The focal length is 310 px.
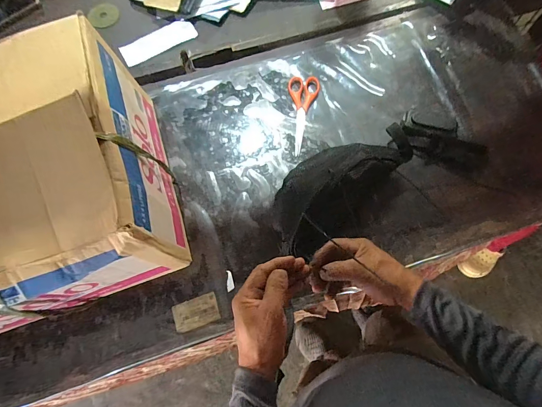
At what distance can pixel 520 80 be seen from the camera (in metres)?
0.625

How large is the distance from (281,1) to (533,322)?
1.514m

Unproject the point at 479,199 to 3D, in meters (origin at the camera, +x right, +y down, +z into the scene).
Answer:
(0.400, -0.007, 0.565)

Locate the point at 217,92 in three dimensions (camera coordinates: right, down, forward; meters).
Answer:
(-0.113, -0.239, 0.691)

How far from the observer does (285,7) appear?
0.738 m

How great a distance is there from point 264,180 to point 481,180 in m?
0.421

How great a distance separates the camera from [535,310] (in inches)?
47.73

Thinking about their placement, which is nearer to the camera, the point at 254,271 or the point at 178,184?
the point at 254,271

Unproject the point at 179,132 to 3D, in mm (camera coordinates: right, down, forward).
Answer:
(-186, -146, 666)

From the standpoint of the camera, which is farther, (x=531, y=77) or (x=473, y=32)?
(x=473, y=32)

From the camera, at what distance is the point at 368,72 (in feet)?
2.229

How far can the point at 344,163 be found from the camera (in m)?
0.513

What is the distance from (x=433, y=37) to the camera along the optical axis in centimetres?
69.2

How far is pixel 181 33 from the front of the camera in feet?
2.405

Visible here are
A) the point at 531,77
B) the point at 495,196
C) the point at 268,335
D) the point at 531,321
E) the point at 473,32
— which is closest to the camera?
the point at 268,335

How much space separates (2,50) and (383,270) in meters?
0.623

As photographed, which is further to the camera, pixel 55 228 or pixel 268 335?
pixel 55 228

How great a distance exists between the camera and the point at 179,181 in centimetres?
63.5

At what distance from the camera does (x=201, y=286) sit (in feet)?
1.873

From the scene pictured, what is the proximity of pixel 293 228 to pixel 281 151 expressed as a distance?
7.81 inches

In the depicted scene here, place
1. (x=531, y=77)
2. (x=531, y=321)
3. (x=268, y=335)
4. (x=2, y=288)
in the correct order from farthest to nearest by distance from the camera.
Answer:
(x=531, y=321) → (x=531, y=77) → (x=2, y=288) → (x=268, y=335)

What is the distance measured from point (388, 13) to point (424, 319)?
685 millimetres

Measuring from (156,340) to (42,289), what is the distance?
8.10 inches
